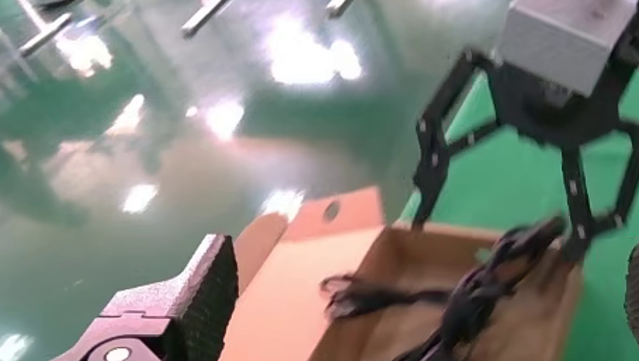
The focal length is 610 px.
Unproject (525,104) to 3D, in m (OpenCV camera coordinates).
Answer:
(0.124, -0.045, 0.357)

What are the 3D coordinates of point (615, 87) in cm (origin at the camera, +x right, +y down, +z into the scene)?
(16.9, -5.3, 33.4)

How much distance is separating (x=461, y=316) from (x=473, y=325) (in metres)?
0.013

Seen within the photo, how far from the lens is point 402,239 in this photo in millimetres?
575

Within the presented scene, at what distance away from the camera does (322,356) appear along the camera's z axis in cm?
49.9

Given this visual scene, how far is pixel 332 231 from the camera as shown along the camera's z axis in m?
0.641

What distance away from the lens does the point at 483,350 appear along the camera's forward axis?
1.588ft

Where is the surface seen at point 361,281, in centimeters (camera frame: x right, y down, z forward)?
(3.7, 8.8, 52.6)

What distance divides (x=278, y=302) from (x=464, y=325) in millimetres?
220

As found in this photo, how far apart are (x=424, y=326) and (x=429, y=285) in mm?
45

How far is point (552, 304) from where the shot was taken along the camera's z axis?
0.489m

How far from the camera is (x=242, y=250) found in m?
0.691

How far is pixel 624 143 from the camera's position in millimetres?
591

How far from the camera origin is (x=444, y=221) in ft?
1.998

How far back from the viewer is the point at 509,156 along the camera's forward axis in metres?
0.642
